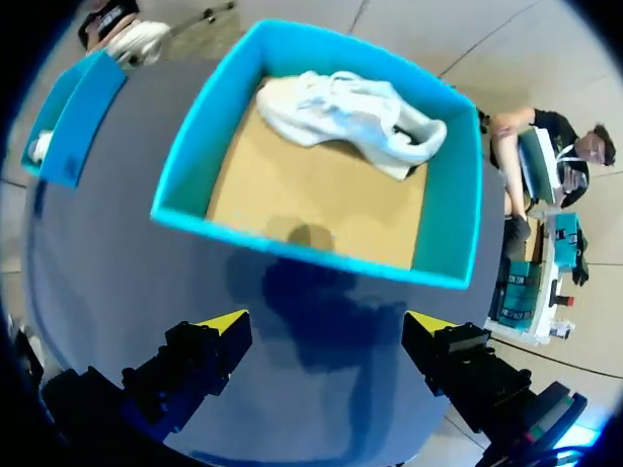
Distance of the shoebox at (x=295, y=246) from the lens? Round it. About 18 cm
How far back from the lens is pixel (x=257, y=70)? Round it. About 28 cm
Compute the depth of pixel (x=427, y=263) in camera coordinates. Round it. About 30 cm
